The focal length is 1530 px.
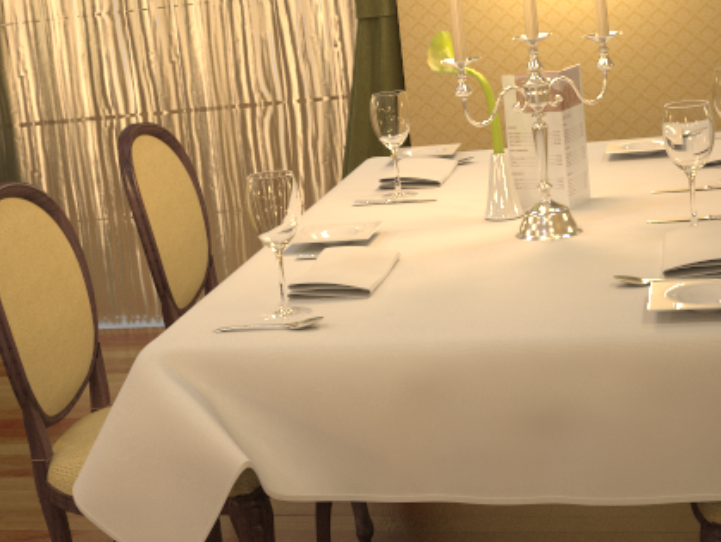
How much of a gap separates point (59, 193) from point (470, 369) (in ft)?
11.8

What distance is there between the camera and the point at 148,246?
3.41 metres

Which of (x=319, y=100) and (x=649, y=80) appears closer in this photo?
(x=649, y=80)

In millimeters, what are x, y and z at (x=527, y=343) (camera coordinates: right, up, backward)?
(234, -102, -2200)

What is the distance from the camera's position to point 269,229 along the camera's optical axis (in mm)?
2391

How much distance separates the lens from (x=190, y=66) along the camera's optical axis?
5.34 meters

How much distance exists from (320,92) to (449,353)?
3140mm

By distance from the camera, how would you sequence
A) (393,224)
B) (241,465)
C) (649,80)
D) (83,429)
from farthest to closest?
(649,80) → (393,224) → (83,429) → (241,465)

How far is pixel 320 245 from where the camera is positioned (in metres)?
2.96

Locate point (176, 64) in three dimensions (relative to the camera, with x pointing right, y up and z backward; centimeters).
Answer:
(-65, 73, -535)

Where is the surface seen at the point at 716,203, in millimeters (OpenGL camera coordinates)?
(669, 129, -2958)

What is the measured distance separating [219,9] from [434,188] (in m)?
2.08

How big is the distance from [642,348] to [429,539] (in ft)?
4.56

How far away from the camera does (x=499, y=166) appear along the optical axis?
9.84 feet

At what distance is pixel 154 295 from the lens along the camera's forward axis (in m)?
5.56

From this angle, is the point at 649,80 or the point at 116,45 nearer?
the point at 649,80

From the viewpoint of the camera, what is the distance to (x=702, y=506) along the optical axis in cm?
236

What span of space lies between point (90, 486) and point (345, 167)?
9.61 feet

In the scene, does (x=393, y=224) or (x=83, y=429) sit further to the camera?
(x=393, y=224)

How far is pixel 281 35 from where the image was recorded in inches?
207

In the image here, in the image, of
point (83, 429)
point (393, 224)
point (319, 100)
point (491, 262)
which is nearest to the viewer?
point (491, 262)

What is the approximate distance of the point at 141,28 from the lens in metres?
5.34

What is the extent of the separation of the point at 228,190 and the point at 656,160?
7.33 ft
